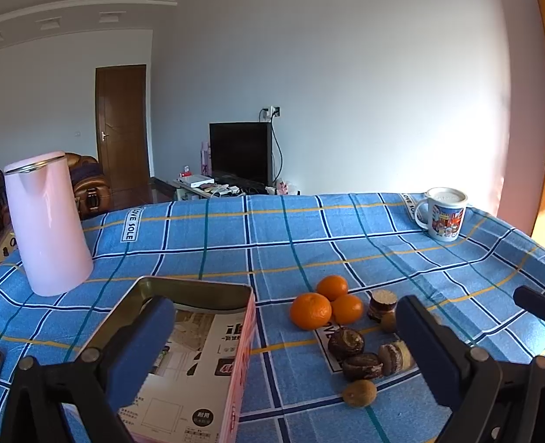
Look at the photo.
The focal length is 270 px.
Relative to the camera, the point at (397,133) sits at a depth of 119.4 centimeters.
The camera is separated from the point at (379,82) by 117.4 centimeters.
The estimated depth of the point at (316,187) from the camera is 169.6 centimeters.
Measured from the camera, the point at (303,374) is 22.6 centimeters away.
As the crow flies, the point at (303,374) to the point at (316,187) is 153.6 centimeters.
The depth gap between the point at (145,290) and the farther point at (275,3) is 117.2 centimeters.
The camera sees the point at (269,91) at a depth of 178.5 centimeters.
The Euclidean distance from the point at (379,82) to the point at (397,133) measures 29.1 centimeters.
